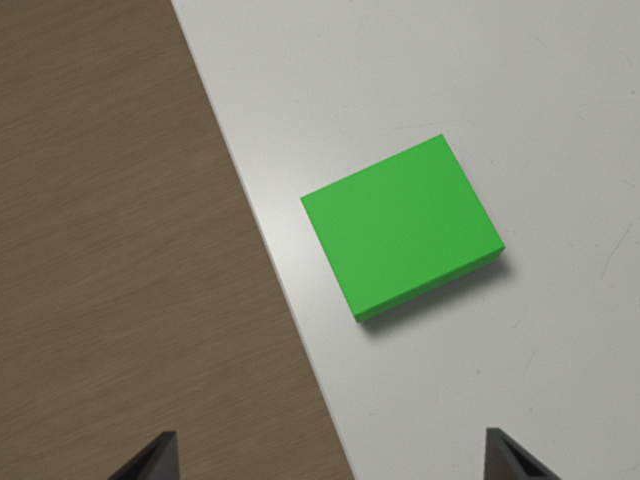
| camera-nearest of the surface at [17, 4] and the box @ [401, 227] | The box @ [401, 227] |
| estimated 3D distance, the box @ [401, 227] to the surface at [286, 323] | 0.976 meters |
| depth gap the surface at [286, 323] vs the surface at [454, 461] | 0.954 meters |
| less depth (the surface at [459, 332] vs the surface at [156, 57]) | The surface at [459, 332] |
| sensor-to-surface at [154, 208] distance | 1.363 meters |
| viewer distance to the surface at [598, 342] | 0.299 meters |
